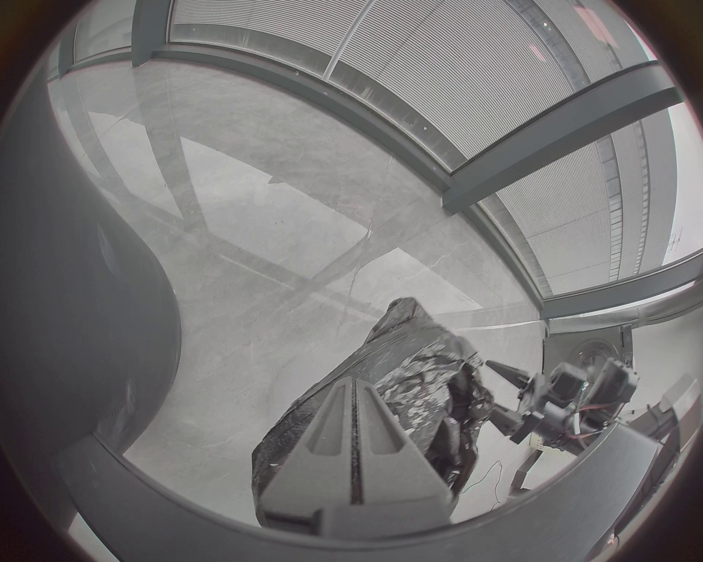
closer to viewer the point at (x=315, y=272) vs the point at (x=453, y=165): The point at (x=315, y=272).
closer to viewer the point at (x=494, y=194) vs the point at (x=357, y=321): The point at (x=357, y=321).
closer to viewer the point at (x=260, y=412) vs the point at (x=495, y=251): The point at (x=260, y=412).
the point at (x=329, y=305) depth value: 0.370 m.
